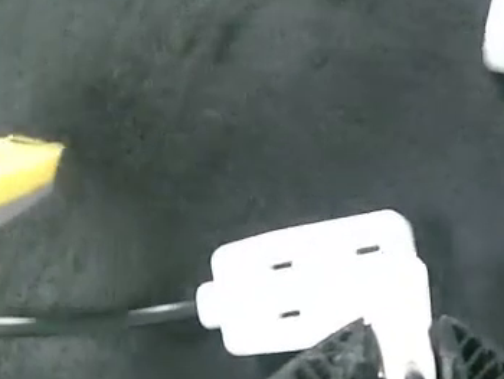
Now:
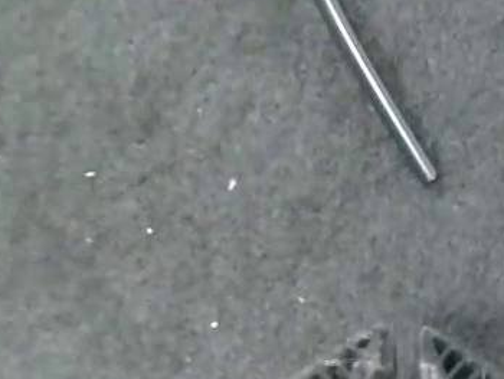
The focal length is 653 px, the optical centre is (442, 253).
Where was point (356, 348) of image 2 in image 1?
on the gripper
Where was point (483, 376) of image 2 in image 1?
on the gripper
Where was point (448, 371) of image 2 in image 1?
on the gripper
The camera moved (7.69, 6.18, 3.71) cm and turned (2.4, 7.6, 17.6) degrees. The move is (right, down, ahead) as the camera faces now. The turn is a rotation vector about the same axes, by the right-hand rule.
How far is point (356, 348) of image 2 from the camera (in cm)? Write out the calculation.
In image 1: it moves with the camera, so can't triangulate
Depth by eye ≈ 11.8 cm
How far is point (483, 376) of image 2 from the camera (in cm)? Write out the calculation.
In image 1: it moves with the camera, so can't triangulate
Depth by eye ≈ 11.1 cm
